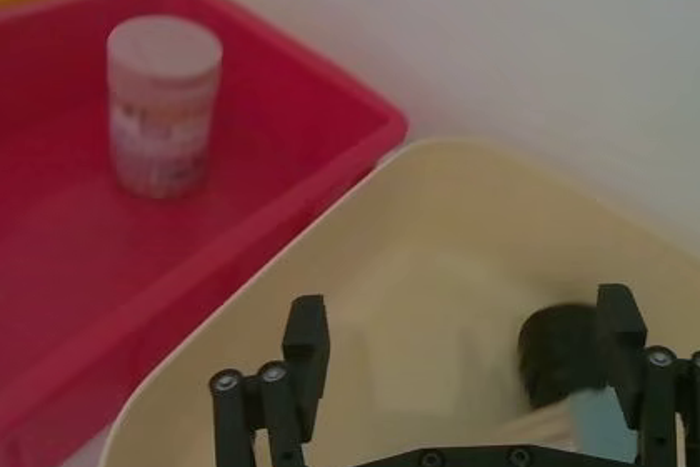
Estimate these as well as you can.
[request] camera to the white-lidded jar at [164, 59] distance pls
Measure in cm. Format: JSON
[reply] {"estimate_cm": 29.1}
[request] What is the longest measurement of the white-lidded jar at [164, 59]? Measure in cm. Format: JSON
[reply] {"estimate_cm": 8.9}
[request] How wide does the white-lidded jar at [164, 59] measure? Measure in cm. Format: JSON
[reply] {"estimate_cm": 4.4}
